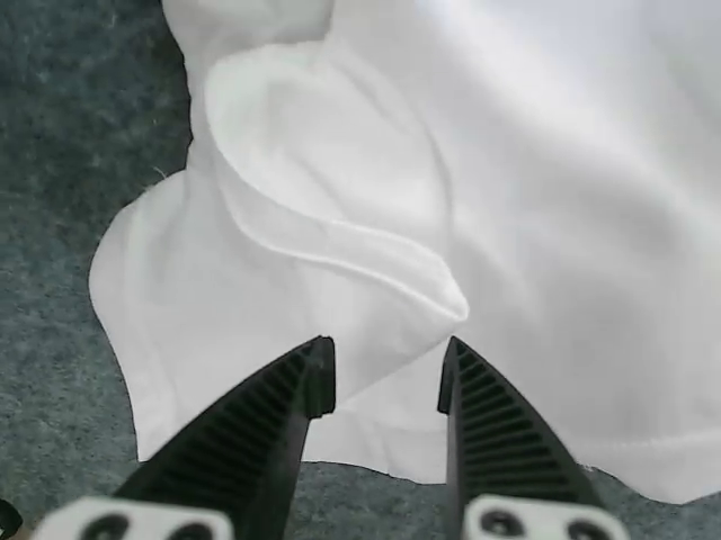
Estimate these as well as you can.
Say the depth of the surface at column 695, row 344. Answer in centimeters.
Roughly 18.8 cm.
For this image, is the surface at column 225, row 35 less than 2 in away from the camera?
no
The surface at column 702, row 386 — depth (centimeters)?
It's about 19.7 cm away.
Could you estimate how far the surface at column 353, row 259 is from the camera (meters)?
Roughly 0.167 m.
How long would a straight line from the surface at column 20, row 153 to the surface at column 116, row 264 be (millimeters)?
It's about 43 mm.
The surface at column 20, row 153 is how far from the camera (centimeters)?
15.6 cm, roughly.
